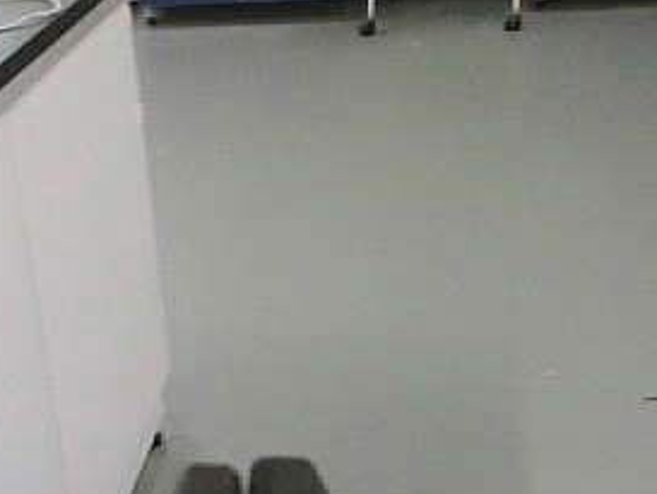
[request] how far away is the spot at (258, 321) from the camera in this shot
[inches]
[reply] 88.5 inches
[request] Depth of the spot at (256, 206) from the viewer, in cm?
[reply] 276.9 centimetres
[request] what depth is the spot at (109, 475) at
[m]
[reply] 1.596 metres
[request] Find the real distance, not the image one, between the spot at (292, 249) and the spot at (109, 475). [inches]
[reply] 40.1 inches
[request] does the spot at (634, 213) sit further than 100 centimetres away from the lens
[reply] Yes
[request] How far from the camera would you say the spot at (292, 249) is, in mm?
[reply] 2543 millimetres
